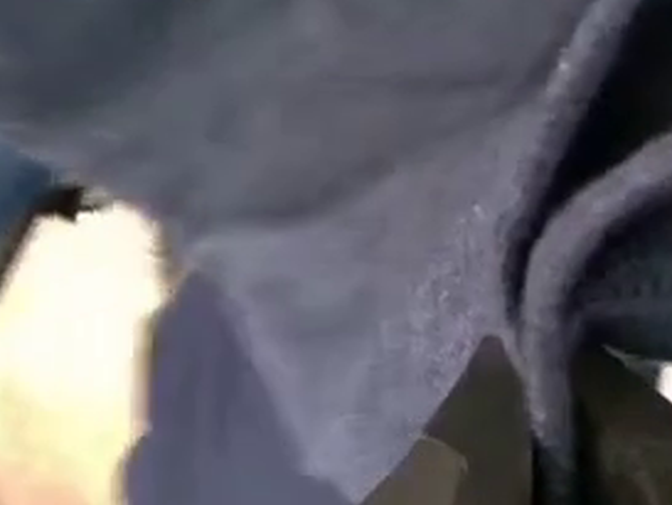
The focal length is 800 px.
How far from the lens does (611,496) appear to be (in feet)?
0.21

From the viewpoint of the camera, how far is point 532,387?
3.29 inches

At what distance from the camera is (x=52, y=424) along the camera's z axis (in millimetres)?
1841

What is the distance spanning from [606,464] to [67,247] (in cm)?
175.8

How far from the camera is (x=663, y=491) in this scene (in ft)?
0.20

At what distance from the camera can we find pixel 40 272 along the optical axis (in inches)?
70.23

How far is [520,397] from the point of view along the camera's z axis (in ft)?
0.27

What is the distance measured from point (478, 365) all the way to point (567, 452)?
0.057 ft

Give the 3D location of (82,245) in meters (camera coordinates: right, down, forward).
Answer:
(-0.505, -0.015, 1.706)

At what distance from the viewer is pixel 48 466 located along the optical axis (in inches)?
73.74

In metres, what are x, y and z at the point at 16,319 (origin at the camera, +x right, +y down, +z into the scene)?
(-0.687, 0.145, 1.849)

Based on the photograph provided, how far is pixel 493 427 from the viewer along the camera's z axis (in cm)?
7.5

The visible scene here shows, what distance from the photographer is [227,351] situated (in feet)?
0.96

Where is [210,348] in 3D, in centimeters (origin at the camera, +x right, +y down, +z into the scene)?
(-4.4, 3.5, 29.7)
